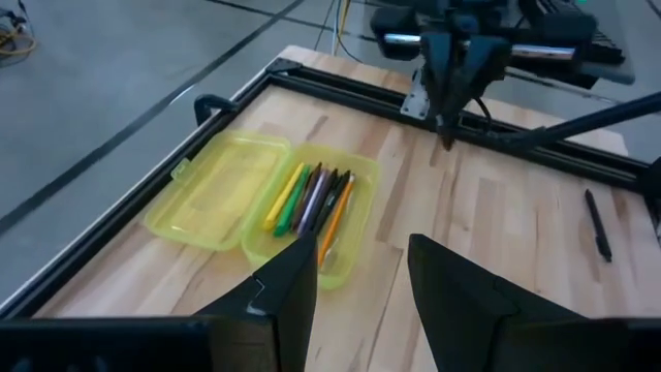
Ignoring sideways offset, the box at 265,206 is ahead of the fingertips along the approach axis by 34.7 cm.
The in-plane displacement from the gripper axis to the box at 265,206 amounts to 10.8 cm to the left and 13.2 cm down.
